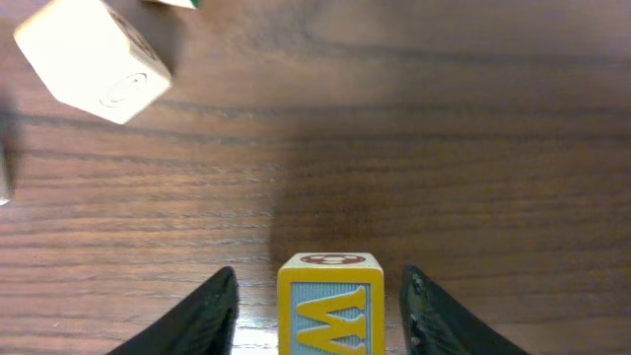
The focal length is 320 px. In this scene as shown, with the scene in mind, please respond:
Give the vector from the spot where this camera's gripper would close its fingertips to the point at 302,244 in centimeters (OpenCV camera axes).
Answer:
(-0.4, -0.9, 2.7)

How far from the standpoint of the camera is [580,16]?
4.81 inches

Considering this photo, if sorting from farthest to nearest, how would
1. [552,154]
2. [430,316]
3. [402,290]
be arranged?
[552,154]
[402,290]
[430,316]

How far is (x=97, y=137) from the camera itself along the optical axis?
0.440 ft

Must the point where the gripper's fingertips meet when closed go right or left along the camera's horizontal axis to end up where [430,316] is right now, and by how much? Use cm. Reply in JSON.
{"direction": "right", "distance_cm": 2.7}

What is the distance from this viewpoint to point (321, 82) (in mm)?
128

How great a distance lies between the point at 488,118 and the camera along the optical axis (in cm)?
12.1

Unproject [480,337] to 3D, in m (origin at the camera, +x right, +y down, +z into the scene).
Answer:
(0.030, 0.029, 0.057)

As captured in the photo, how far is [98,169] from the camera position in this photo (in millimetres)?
133

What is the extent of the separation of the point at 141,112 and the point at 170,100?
0.013m

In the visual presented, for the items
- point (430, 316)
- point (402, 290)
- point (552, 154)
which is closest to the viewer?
point (430, 316)

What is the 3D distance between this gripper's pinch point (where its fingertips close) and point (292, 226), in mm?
33

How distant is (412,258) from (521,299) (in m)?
0.040

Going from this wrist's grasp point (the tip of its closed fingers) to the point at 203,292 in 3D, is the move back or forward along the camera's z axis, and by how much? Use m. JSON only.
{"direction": "back", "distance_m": 0.019}

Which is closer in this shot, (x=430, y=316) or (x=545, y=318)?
(x=430, y=316)

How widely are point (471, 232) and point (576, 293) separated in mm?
41

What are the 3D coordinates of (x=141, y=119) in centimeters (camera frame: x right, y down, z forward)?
(-7.2, -2.4, 13.3)

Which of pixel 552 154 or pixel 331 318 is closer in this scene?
pixel 331 318

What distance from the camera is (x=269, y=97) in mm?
130

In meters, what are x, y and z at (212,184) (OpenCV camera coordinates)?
(-0.040, 0.003, 0.128)

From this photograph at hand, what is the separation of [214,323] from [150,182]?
0.252 feet

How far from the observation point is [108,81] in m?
0.108

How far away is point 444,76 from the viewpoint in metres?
0.124

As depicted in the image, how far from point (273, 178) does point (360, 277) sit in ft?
0.184

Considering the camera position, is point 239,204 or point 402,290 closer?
point 402,290

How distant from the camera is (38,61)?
107 millimetres

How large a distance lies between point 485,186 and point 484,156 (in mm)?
12
